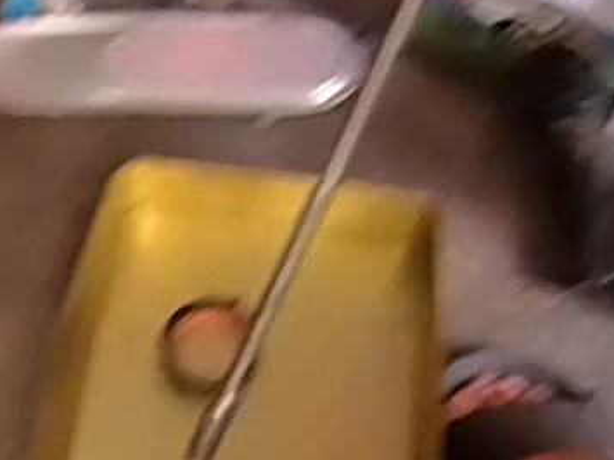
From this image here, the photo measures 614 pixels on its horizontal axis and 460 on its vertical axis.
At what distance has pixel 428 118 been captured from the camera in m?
0.74

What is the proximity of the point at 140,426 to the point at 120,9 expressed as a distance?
306 millimetres

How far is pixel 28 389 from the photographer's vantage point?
63.8 cm

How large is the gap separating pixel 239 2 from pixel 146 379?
0.30 m

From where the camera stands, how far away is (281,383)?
2.132 ft

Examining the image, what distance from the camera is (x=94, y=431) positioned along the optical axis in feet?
2.07

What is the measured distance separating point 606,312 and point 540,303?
1.67 inches

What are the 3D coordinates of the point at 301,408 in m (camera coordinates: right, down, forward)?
(-0.003, 0.108, 0.649)

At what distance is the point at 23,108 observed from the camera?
74.0cm

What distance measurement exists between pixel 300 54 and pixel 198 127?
86mm

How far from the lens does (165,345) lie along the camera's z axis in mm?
657

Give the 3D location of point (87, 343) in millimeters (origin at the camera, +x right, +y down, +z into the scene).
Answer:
(-134, 69, 654)

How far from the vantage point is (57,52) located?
29.47 inches

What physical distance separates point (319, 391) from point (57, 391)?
0.16 meters

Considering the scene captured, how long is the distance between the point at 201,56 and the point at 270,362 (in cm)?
22.9

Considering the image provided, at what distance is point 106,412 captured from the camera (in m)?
0.64

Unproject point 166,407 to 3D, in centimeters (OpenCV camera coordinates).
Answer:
(-8.4, 10.6, 64.1)

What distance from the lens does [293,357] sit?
2.171 ft

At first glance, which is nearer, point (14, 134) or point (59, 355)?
point (59, 355)
